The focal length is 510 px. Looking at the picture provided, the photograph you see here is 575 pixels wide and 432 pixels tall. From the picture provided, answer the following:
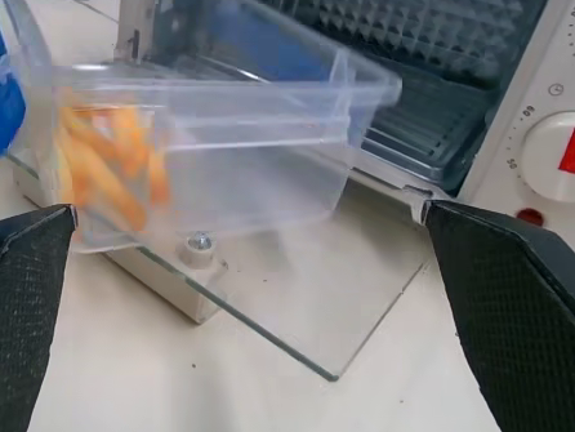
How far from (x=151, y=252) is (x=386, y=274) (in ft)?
0.394

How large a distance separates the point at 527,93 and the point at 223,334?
184 millimetres

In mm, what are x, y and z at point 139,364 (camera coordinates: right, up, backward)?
(-55, -56, -188)

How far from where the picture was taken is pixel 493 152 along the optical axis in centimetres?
27.2

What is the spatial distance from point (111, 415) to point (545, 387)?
143 millimetres

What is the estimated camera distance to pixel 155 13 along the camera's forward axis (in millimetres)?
348

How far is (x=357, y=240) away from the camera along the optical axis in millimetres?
285

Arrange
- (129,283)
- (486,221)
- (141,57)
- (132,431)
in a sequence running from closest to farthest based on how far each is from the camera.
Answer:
(486,221) < (132,431) < (129,283) < (141,57)

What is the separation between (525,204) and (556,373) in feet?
0.711

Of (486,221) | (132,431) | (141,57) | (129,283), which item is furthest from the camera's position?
(141,57)

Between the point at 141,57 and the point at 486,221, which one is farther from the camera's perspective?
the point at 141,57

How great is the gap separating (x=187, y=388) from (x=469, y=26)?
0.353m

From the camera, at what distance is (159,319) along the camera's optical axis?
20.7 centimetres

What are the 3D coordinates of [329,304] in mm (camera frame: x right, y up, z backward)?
(18, -40, -233)

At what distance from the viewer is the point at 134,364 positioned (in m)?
0.188

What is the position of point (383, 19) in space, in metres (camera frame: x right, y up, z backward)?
(0.083, 0.170, -0.443)

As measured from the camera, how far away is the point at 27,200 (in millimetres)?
256

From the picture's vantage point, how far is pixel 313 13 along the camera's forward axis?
1.533ft

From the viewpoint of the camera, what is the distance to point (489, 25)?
39.3 cm

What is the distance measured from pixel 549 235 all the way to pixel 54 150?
0.139 metres

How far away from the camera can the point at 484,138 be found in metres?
0.280

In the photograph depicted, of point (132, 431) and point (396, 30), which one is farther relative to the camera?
point (396, 30)

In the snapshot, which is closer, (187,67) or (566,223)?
(566,223)
